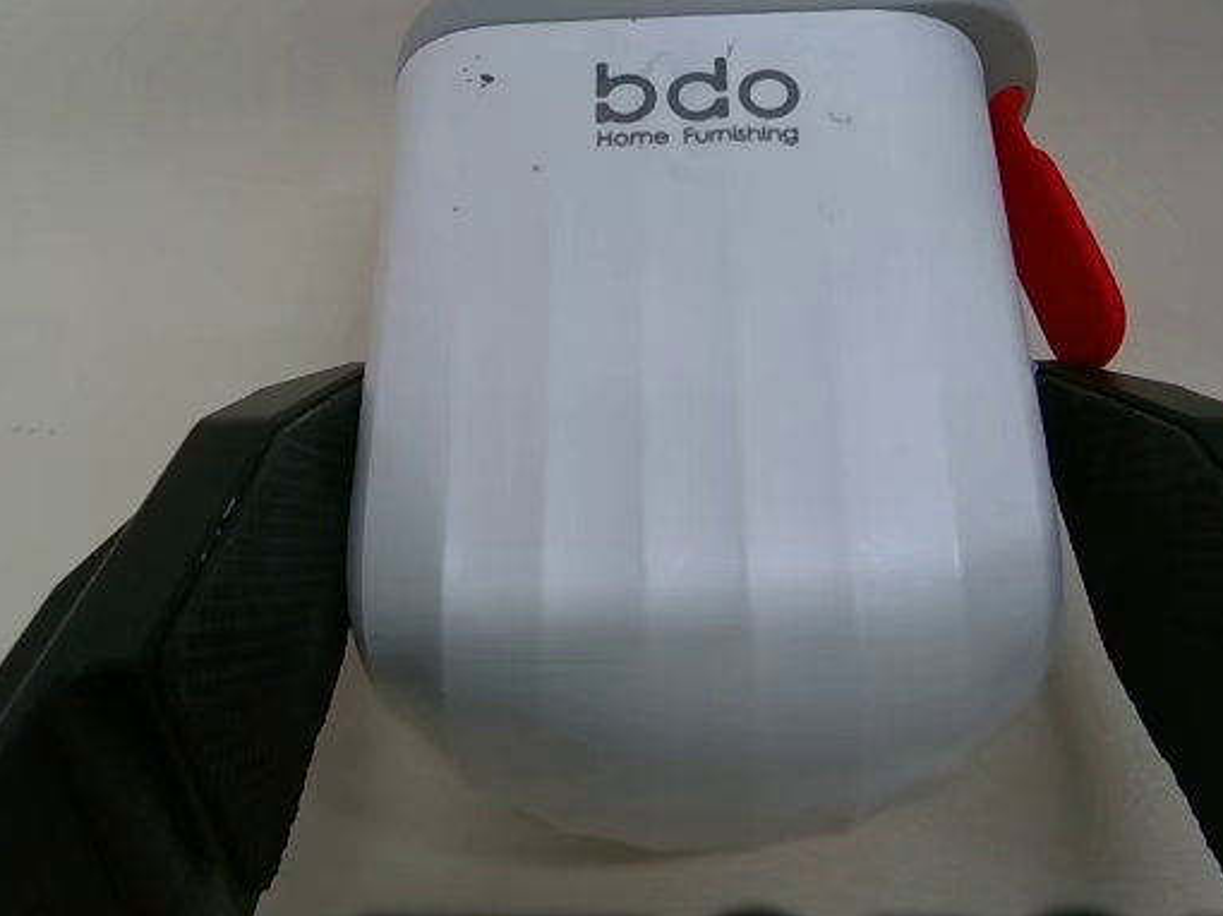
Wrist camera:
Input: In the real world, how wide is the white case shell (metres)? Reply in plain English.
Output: The real-world width of the white case shell is close to 0.055 meters.
